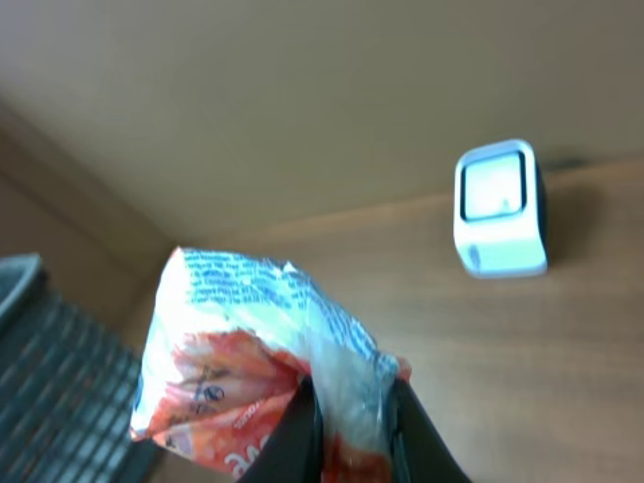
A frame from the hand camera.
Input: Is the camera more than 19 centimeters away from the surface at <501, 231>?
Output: yes
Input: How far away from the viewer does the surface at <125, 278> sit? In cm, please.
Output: 101.3 centimeters, roughly.
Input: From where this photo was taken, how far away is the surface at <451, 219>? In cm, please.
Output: Around 56.5 centimeters.
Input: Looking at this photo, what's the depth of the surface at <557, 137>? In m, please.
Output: Depth: 0.474 meters.
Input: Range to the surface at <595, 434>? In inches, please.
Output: That's 12.6 inches.
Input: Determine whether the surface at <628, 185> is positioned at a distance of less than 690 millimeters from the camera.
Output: yes
